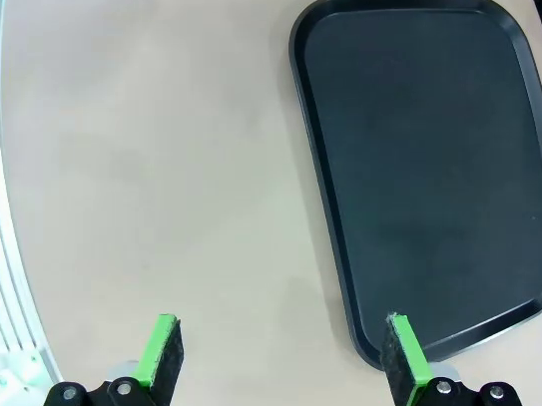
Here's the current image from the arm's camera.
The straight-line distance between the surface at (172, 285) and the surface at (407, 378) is 23.2cm.
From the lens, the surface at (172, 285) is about 28.9cm away.
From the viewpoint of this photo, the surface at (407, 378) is 9.3cm away.
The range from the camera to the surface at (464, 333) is 30.4cm.
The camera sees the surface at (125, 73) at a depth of 28.1cm.
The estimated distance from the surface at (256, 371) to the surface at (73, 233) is 20.2cm.
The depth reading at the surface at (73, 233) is 28.2cm.
